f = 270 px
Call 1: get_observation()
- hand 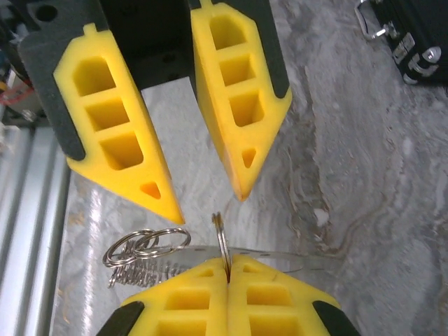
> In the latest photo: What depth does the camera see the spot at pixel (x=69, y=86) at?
The spot at pixel (x=69, y=86) is at a depth of 7.9 centimeters.
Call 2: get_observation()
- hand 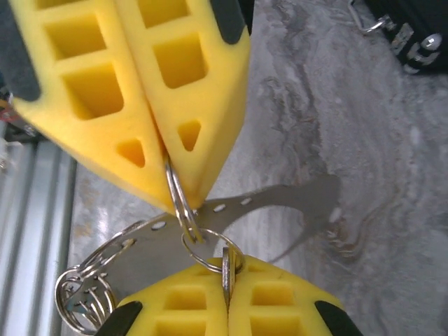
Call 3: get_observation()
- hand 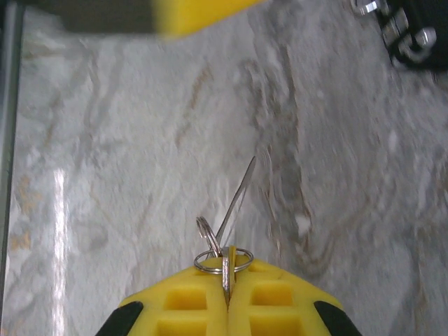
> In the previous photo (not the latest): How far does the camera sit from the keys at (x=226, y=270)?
From the look of it, the keys at (x=226, y=270) are 7.7 centimeters from the camera.
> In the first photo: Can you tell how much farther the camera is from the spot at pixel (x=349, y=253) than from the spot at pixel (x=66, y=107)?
Relative to the spot at pixel (x=66, y=107), the spot at pixel (x=349, y=253) is further back by 22.9 centimeters.
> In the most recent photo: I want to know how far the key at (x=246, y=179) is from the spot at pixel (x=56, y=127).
As the crow flies, the key at (x=246, y=179) to the spot at pixel (x=56, y=127) is 21.5 centimeters.
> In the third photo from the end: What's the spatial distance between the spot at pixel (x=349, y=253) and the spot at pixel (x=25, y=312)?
A string stretched from the spot at pixel (x=349, y=253) to the spot at pixel (x=25, y=312) would measure 33.7 centimeters.
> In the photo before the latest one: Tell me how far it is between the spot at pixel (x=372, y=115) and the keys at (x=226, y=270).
The straight-line distance between the spot at pixel (x=372, y=115) and the keys at (x=226, y=270) is 39.4 centimeters.
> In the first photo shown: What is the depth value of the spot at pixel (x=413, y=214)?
Along the camera's viewing axis, the spot at pixel (x=413, y=214) is 33.7 centimeters out.
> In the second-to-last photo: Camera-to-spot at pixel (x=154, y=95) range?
The estimated depth of the spot at pixel (x=154, y=95) from the camera is 5.8 centimeters.
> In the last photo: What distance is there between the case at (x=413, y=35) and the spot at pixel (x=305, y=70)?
A string stretched from the case at (x=413, y=35) to the spot at pixel (x=305, y=70) would measure 14.7 centimeters.
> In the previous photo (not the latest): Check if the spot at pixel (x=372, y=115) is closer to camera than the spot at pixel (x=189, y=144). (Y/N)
N
